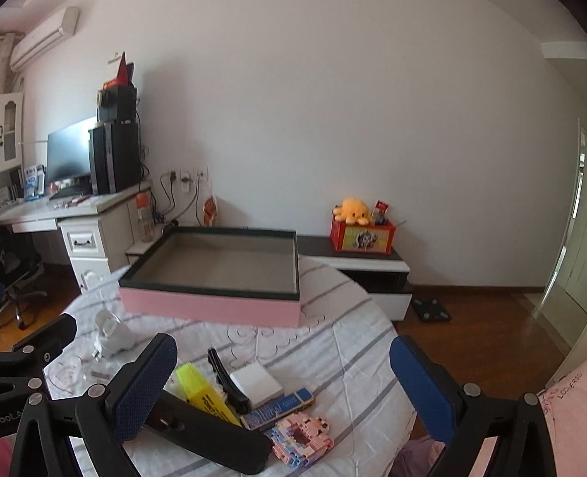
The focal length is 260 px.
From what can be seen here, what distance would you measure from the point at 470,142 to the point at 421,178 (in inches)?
19.66

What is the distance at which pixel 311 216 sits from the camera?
151.2 centimetres

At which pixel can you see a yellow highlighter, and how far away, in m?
[206,393], 0.191 m

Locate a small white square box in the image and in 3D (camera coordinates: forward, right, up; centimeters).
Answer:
[255,380], at (23.8, -3.9, -15.0)

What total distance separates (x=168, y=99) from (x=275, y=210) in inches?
37.47

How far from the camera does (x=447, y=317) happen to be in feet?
4.71

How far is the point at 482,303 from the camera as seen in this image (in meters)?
1.65

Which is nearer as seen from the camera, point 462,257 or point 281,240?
point 281,240

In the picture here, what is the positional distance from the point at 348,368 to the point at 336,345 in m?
0.04

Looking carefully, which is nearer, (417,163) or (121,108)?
(121,108)

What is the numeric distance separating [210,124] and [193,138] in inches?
4.94

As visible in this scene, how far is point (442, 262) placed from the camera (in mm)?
1659

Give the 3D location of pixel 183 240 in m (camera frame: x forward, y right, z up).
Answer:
(0.544, -0.251, 0.000)

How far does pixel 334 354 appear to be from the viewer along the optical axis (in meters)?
0.30

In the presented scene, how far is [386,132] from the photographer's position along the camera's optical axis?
1.33 meters

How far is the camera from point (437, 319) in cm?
142.6

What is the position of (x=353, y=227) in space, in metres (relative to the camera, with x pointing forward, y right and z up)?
(1.307, 0.314, 0.061)

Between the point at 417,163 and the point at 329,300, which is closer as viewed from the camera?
the point at 329,300

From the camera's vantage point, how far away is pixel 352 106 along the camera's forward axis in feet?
4.20

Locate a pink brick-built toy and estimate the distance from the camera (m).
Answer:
(301, 434), 0.185 m
